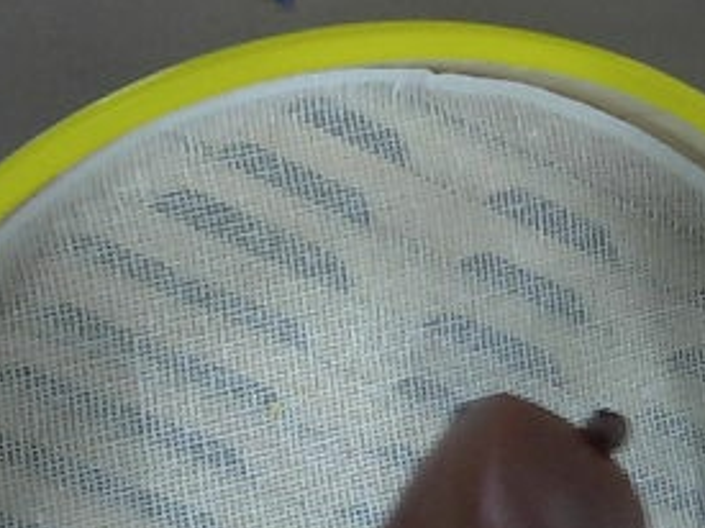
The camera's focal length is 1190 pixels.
<question>camera to the point at (608, 142) distance pls</question>
<answer>That's 23.5cm.</answer>
<question>does the point at (178, 488) exceed 10cm in distance from the camera
Answer yes or no.</question>
<answer>Yes</answer>
<question>How far does the camera sit from the point at (503, 101)?</question>
<answer>Maybe 23.6cm.</answer>
<question>Depth reading at the point at (665, 465)?</question>
<answer>24.6cm from the camera.</answer>
